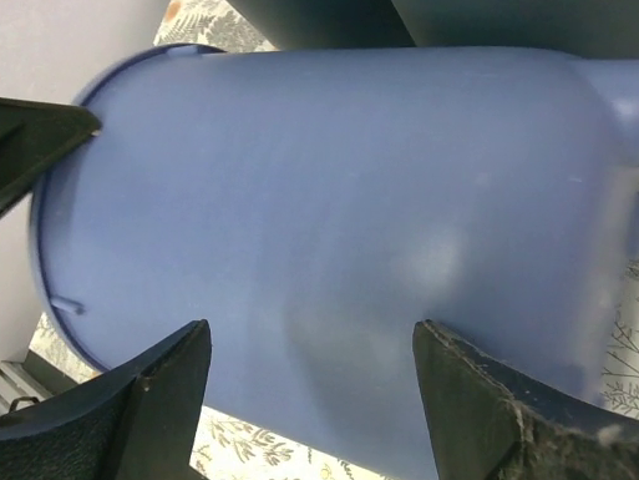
Operator: How far from the camera would you say the spot at pixel (525, 119) is?
Robot: approx. 15.7 cm
Operator: If you measured straight from the spot at pixel (525, 119) to the spot at pixel (526, 20) with a ruler, what would you get?
Robot: approx. 10.4 cm
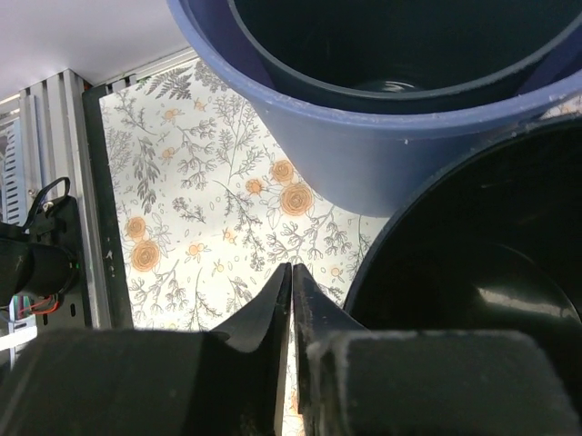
Operator: How far from the camera would you say the spot at pixel (77, 140) is?
Robot: approx. 50.4 cm
Operator: If you measured straight from the spot at pixel (138, 93) to the spot at pixel (105, 221) with a ruler, what would you get?
Robot: approx. 18.7 cm
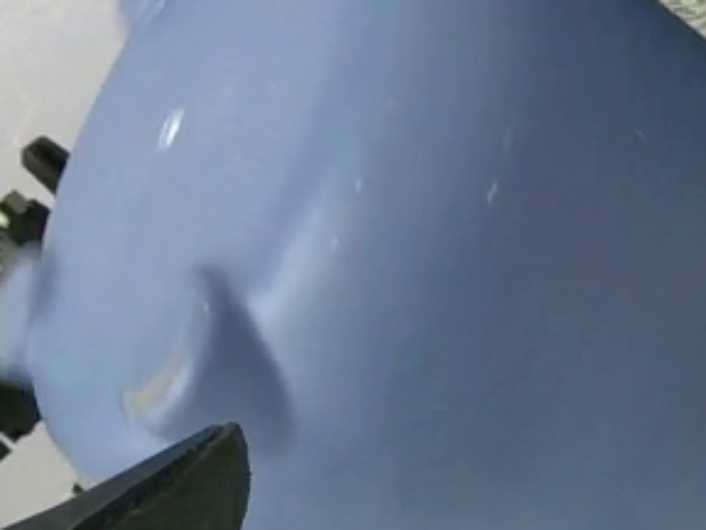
Operator: How far from the camera would you say the spot at pixel (35, 464) is?
Robot: approx. 88.3 cm
Operator: If you measured straight from the spot at pixel (35, 464) to the spot at pixel (395, 460) with a ruler, what would you get?
Robot: approx. 73.7 cm
